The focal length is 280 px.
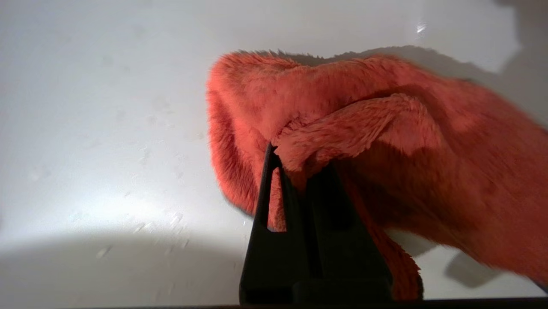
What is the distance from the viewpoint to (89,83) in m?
0.134

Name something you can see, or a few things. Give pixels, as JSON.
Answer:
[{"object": "towel", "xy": [364, 120]}, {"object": "basin floor", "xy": [107, 129]}]

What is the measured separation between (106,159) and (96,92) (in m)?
0.035

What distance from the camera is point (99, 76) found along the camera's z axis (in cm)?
13.3

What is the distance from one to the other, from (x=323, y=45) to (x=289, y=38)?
0.016 metres

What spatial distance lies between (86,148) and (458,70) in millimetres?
188

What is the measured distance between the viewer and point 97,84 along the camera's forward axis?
0.135 metres

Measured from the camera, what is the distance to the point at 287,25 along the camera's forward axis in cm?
12.6

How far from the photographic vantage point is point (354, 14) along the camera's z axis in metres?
0.121

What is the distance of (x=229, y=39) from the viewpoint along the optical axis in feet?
0.427

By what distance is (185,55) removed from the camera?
133 millimetres

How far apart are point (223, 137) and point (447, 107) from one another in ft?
0.340

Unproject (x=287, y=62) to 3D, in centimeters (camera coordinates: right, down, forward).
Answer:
(0.6, -4.3, 12.7)

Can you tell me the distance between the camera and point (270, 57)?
0.130 meters

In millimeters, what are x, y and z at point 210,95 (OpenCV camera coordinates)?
(-32, -30, 135)
